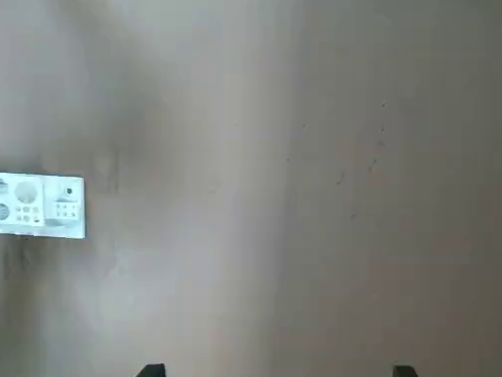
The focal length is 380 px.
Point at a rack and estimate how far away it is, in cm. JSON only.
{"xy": [36, 204], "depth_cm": 61.1}
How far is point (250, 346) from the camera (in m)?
0.635
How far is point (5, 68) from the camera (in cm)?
60.1
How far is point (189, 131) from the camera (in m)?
0.595
